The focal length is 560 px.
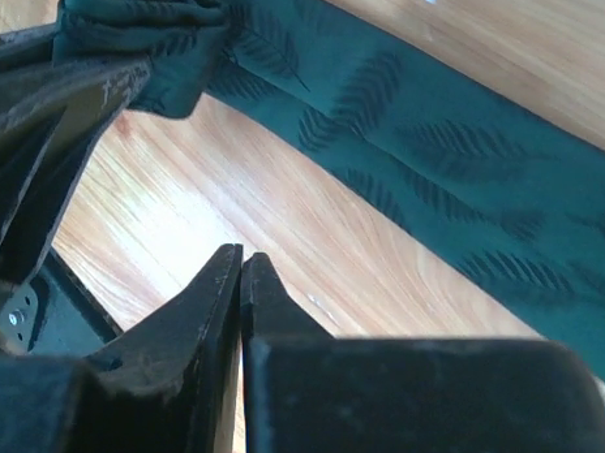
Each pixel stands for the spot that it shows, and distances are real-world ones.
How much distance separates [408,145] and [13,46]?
11.5 centimetres

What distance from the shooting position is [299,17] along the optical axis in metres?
0.178

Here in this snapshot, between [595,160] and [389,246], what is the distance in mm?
71

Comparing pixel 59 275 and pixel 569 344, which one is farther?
pixel 59 275

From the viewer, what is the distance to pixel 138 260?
289mm

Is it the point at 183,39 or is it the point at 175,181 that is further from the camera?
the point at 175,181

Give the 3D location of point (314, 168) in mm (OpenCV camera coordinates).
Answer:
(4, -21, 206)

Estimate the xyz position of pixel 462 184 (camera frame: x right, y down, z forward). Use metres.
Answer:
(0.046, -0.013, 0.167)

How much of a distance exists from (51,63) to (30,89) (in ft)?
0.047

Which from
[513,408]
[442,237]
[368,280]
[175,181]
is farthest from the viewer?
[175,181]

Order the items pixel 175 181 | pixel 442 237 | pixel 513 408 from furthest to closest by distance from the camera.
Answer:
pixel 175 181, pixel 442 237, pixel 513 408

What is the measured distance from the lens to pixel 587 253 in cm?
15.4

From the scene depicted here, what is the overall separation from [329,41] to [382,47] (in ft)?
0.059

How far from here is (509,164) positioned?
0.158m

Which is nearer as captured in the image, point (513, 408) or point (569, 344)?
point (513, 408)

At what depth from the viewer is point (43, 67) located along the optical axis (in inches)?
5.34

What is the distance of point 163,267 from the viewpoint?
277mm

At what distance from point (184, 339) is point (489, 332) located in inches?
5.02

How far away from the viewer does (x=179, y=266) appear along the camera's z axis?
0.887 feet

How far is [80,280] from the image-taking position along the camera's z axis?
331mm

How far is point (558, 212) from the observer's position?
0.509 ft

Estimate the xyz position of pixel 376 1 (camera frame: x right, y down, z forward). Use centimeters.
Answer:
(2.3, -7.0, 17.2)

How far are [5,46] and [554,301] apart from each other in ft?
0.540
